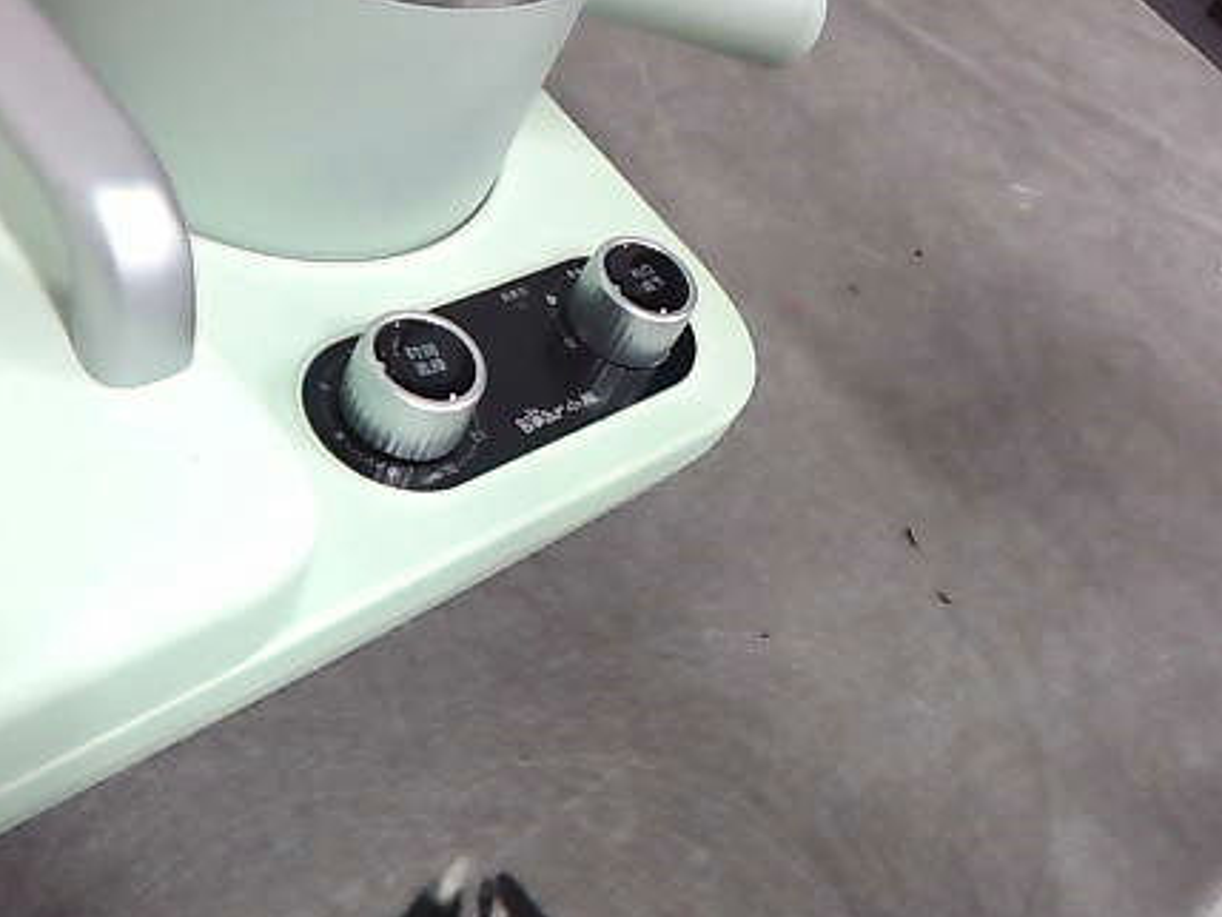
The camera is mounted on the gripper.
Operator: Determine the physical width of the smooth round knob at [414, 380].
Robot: Roughly 3.2 centimetres.
